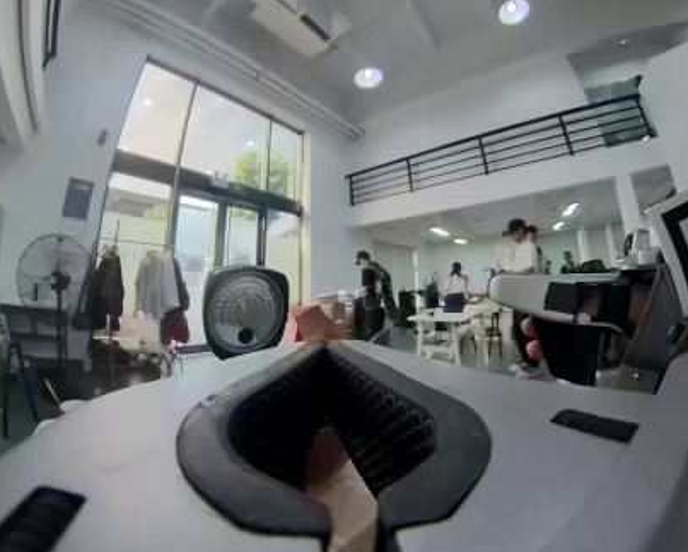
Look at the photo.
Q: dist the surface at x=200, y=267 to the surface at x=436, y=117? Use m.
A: ~5.30 meters
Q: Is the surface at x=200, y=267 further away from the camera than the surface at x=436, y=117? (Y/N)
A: N
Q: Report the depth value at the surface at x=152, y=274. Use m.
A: ~2.61 meters
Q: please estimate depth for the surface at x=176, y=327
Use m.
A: ~2.85 meters
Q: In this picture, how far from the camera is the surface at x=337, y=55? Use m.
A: ~4.07 meters
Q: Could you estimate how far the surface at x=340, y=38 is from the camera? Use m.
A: ~3.70 meters
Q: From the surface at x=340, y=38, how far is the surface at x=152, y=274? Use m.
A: ~5.25 meters
